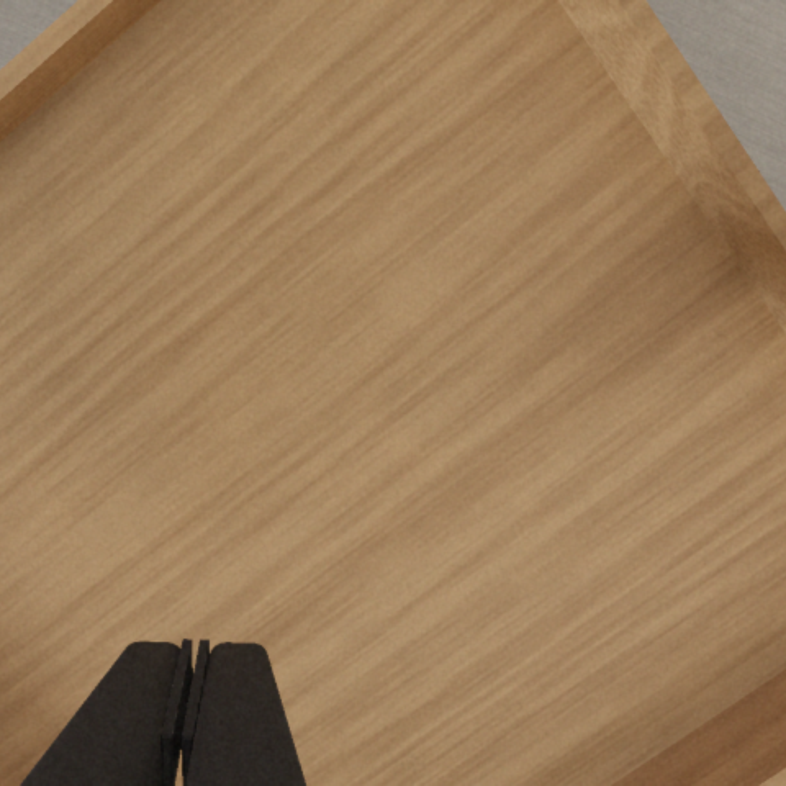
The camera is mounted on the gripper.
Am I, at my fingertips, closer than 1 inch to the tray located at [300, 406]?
no
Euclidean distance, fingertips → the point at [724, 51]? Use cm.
around 11.0 centimetres
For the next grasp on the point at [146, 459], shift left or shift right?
left
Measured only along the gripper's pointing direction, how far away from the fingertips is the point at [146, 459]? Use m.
around 0.031 metres
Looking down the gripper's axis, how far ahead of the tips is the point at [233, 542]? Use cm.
around 3.1 centimetres
